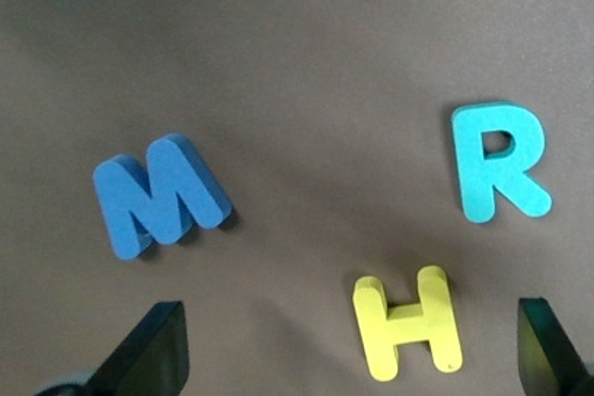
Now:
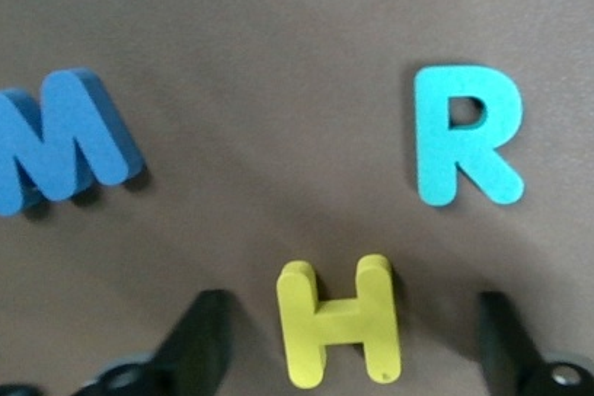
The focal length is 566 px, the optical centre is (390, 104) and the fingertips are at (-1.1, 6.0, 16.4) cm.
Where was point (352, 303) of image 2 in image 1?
[416, 308]
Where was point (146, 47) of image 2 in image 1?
[225, 111]
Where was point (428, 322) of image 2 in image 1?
[482, 318]
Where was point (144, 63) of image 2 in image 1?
[225, 124]
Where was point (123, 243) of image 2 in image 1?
[222, 274]
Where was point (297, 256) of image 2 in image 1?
[367, 272]
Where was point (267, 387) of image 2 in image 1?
[352, 382]
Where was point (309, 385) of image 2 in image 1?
[387, 378]
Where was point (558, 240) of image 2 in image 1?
[586, 241]
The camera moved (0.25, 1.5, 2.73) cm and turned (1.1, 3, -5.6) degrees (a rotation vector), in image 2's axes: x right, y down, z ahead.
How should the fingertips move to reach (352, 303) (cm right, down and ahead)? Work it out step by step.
Match in image 1: (416, 308)
Lens distortion: small
With the camera's turn undone = (416, 308) rotated by (-1.1, -3, 5.6) degrees = (366, 320)
Shift in y = 320 - 303 = 17 px
Pixels from centre = 320 - 104 = 216 px
Depth = (focal length · move down - pixels from centre · move ahead) / shift = (566 · 1.5 - 216 · 2.73) / 17 = (849 - 589.68) / 17 = 259.32 / 17 = 15.3 cm
Right of the camera = (x - centre x) · depth / focal length = (352 - 390) · 15.3 / 566 = -1.0 cm
Down from the camera = (y - centre y) · depth / focal length = (303 - 104) · 15.3 / 566 = 5.4 cm
From the fingertips = (right, down, depth) - fingertips = (-1.0, 5.4, 15.3) - (-1.1, 6.0, 16.4) = (0.1, -0.6, -1.1) cm
Between the fingers? yes
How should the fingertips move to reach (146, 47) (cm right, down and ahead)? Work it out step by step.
Match in image 1: (225, 111)
Lens distortion: small
With the camera's turn undone = (225, 111) rotated by (-1.1, -3, 5.6) degrees = (192, 104)
Shift in y = 104 - 47 = 57 px
Pixels from centre = 104 - 104 = 0 px
Depth = (focal length · move down - pixels from centre · move ahead) / shift = (566 · 1.5 - 0 · 2.73) / 57 = (849 - 0) / 57 = 849 / 57 = 14.9 cm
Right of the camera = (x - centre x) · depth / focal length = (146 - 390) · 14.9 / 566 = -6.4 cm
Down from the camera = (y - centre y) · depth / focal length = (47 - 104) · 14.9 / 566 = -1.5 cm
From the fingertips = (right, down, depth) - fingertips = (-6.4, -1.5, 14.9) - (-1.1, 6.0, 16.4) = (-5.3, -7.5, -1.5) cm
Between the fingers? no
